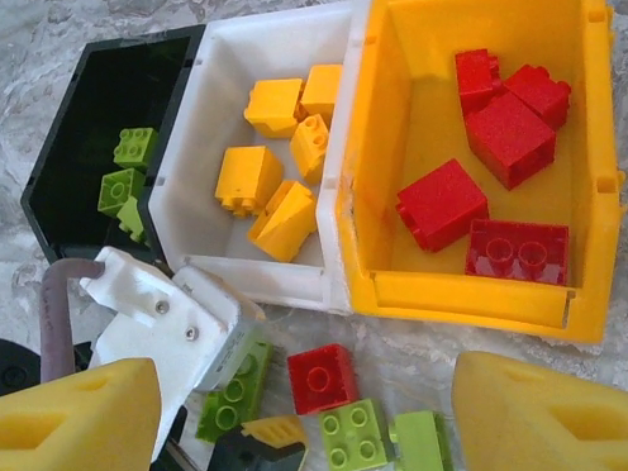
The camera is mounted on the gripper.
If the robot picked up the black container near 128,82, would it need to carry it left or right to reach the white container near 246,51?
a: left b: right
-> b
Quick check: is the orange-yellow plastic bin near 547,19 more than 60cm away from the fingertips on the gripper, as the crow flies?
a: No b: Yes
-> a
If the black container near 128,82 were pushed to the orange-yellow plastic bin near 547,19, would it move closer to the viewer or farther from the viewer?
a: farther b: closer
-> b
